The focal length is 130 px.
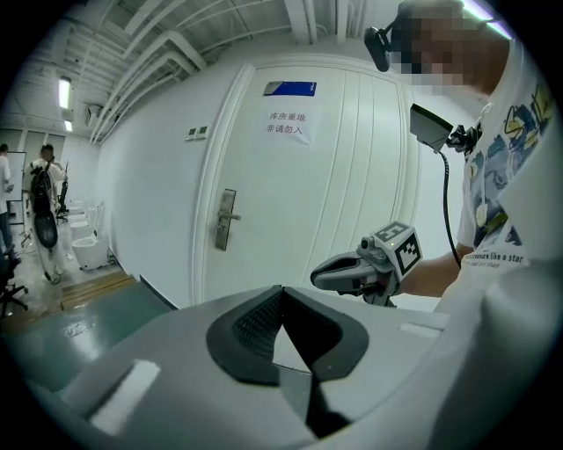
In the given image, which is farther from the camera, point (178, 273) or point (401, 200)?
point (178, 273)

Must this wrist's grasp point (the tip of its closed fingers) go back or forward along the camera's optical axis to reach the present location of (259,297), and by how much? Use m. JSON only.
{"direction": "back", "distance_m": 0.027}

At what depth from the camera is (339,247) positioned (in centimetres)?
55.1

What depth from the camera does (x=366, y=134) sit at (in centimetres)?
48.4

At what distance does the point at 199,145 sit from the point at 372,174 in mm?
961

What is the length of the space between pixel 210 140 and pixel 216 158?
5.62 inches

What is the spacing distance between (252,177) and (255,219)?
0.667 feet

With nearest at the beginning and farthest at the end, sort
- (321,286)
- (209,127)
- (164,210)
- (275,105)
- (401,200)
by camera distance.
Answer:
1. (321,286)
2. (401,200)
3. (275,105)
4. (209,127)
5. (164,210)

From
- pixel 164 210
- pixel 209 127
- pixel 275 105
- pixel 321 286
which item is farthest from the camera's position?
pixel 164 210

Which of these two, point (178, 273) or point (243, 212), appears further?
point (178, 273)

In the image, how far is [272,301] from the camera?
0.085 metres

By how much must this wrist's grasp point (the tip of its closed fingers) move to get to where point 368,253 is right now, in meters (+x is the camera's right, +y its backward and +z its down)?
(0.142, -0.094, 0.000)

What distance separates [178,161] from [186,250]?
23.92 inches

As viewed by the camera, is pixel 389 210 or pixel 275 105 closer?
pixel 389 210

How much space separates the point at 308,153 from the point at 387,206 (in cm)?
42.6

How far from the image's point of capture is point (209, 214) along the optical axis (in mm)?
684

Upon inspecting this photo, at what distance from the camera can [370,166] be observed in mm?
495

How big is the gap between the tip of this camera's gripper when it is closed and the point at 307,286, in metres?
0.556

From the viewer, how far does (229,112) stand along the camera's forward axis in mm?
611

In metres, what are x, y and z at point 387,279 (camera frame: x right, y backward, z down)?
(0.168, -0.169, 0.091)

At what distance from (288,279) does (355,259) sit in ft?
1.517

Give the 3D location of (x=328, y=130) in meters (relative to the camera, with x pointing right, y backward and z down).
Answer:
(0.217, -0.522, -0.429)

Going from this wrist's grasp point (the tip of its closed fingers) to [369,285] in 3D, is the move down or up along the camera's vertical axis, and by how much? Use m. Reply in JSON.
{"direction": "down", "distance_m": 0.047}

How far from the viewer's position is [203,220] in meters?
0.683

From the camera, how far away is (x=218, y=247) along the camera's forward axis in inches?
27.01

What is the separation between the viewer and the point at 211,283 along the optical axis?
728 mm

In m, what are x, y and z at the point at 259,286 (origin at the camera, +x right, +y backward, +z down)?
(-0.118, -0.652, 0.332)
